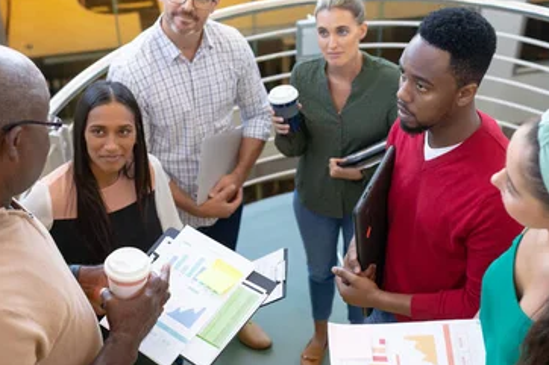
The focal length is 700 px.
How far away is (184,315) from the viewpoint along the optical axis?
1.95 m

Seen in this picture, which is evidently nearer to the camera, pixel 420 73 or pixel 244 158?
pixel 420 73

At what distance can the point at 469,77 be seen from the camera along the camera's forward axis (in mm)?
1899

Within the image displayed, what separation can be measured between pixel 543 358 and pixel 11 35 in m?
7.34

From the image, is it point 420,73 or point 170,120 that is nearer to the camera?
point 420,73

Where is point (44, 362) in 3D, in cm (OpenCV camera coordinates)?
(-47, 37, 145)

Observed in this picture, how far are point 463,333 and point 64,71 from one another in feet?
23.6

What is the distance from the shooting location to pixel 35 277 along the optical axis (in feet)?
4.43

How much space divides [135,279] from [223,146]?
1.17 m

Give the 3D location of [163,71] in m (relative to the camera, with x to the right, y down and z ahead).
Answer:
(-0.39, -0.39, 2.52)

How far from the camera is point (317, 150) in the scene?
2702 mm

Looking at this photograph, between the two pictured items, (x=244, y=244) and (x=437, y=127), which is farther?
(x=244, y=244)

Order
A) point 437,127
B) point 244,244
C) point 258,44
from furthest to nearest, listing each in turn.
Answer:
point 258,44 > point 244,244 > point 437,127

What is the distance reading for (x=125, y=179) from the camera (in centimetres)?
230

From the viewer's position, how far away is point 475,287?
1.95 metres

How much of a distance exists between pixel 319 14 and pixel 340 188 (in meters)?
0.66

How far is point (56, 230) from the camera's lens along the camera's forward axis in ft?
7.19

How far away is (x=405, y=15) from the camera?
834cm

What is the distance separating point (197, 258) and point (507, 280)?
90 centimetres

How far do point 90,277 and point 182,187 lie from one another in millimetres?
759

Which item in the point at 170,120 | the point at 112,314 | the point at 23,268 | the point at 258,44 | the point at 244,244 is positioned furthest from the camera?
the point at 258,44

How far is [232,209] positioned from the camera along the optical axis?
2.79 meters

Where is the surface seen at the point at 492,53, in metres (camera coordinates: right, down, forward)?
(0.60, -0.35, 1.91)
